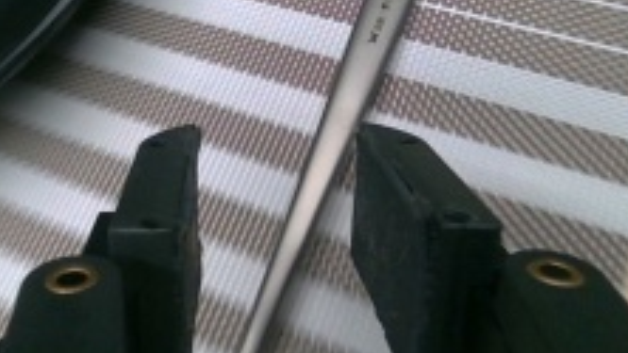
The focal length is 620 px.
The actual distance between the spot at (292, 255) and the spot at (213, 80) is close to 2.1 in.
From the lens, the spot at (292, 255) is about 5.7 in away.
Between the spot at (207, 12) and the spot at (439, 326), the one closer to the camera is the spot at (439, 326).
The camera is separated from the spot at (253, 63) by 6.5 in.
Comparing how far the spot at (80, 278) and the spot at (213, 80) are from the camera, the farther is the spot at (213, 80).
Along the camera's viewing axis, the spot at (111, 309) is 2.5 in out.
Between the spot at (207, 12) and the spot at (111, 309), the distance is 4.9 in.
